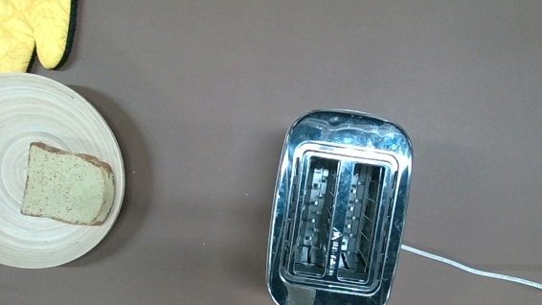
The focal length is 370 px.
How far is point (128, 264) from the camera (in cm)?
62.6
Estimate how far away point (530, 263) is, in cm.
61.3
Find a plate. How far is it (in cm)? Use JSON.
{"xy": [41, 110], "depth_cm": 58.3}
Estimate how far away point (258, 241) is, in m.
0.62
